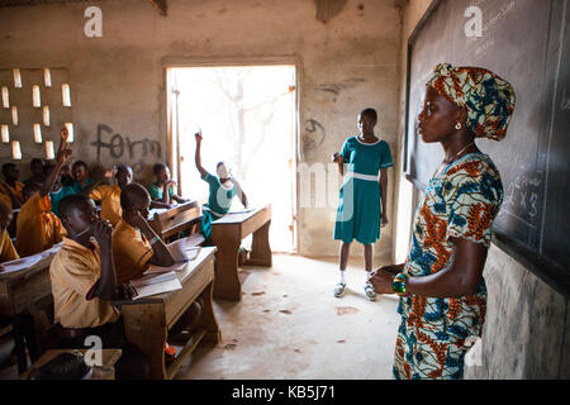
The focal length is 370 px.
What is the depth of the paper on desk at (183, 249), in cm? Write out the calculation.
Edges: (172, 257), (200, 247)
Physical size: about 22.4 cm
Size in pixels = sqrt((200 - 172)^2 + (257 - 247)^2) = 30 px
Distance from the camera = focal length * physical size / size in pixels = 370 * 22.4 / 30 = 276.3 cm
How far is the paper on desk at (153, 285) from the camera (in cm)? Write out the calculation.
Edges: (133, 298), (182, 286)
Physical size: about 30.0 cm
Size in pixels = sqrt((182 - 133)^2 + (298 - 286)^2) = 50 px
Distance from the camera = focal length * physical size / size in pixels = 370 * 30.0 / 50 = 222.0 cm
